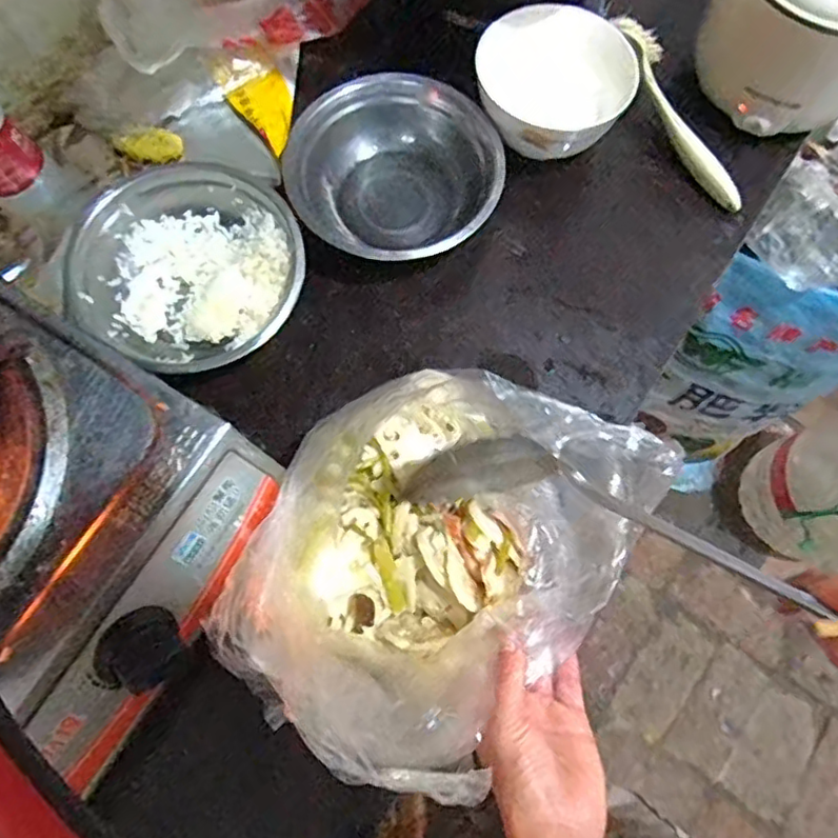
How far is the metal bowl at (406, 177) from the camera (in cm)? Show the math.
Opposite edges: (280, 166), (506, 166)
True size ≈ 19.4 cm
Size in the image = 506 - 280 = 226 px
Focal length ≈ 650 px
Distance from the camera = focal length · true size / size in the image = 650 · 19.4 / 226 = 55.8 cm
